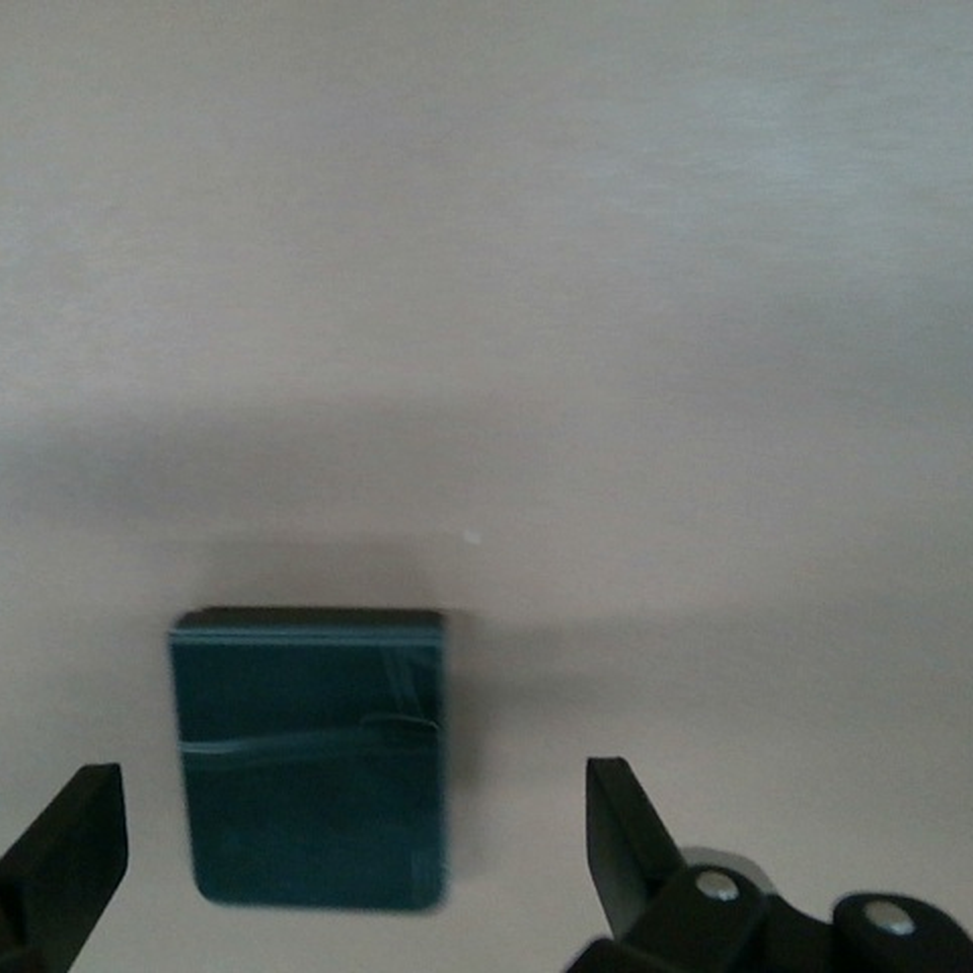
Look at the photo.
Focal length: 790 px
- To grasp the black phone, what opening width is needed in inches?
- About 2.7in.
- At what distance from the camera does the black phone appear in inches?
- About 7.9in.
